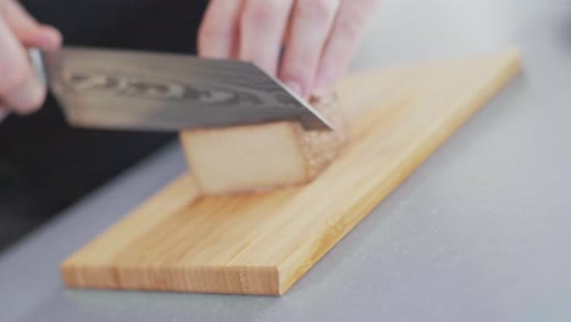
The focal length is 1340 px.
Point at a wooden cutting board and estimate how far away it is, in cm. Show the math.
Pixel: (292, 212)
Endpoints: (68, 286), (519, 66)
Size in the image = √((519 − 68)² + (286 − 66)²) = 502 px
True size ≈ 28.0 cm
Distance from the camera = focal length × true size ÷ size in the image = 1340 × 28.0 ÷ 502 = 74.7 cm
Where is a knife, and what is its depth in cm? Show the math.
Pixel: (166, 90)
Endpoints: (39, 73), (330, 125)
Size in the image = √((330 − 39)² + (125 − 73)²) = 296 px
True size ≈ 17.7 cm
Distance from the camera = focal length × true size ÷ size in the image = 1340 × 17.7 ÷ 296 = 80.1 cm
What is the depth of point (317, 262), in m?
0.68
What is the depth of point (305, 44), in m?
0.77
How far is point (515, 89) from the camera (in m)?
0.84
